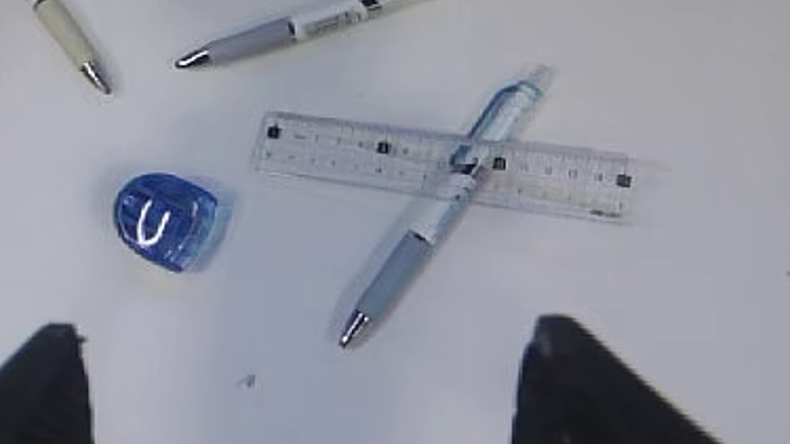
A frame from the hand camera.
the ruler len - 0.161 m
